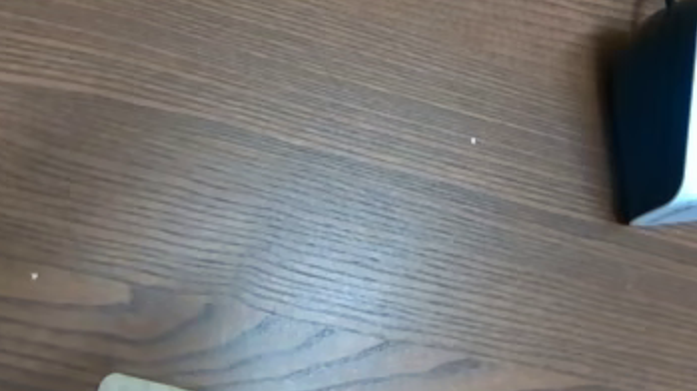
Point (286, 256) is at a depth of thirty-three centimetres.
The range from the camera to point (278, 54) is thirty-five centimetres.
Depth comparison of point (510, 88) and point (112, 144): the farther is point (510, 88).
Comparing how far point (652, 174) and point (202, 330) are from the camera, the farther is point (652, 174).
